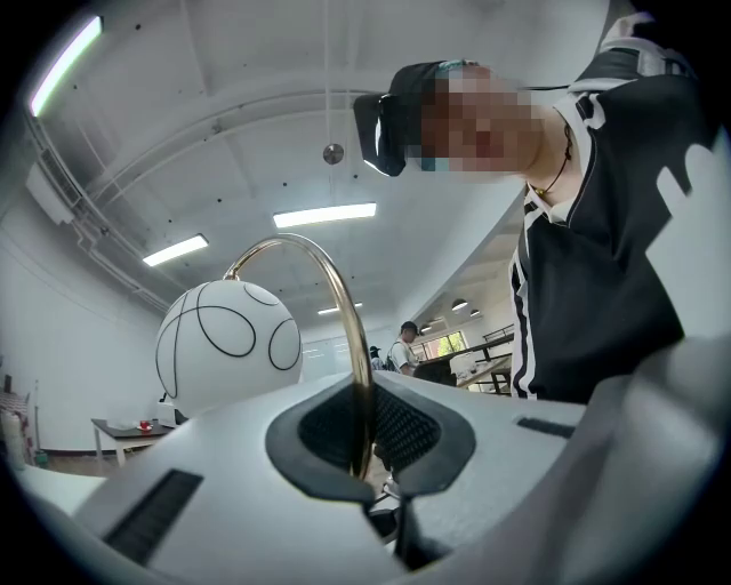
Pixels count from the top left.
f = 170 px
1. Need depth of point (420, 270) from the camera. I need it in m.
~3.98 metres
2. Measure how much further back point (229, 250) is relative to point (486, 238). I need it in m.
~0.96 metres
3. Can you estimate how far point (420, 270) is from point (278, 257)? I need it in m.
~3.23 metres
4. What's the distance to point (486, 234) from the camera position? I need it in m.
~1.83 metres
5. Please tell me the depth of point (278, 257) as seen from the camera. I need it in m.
~3.42 metres
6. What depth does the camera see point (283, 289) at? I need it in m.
~4.58 metres
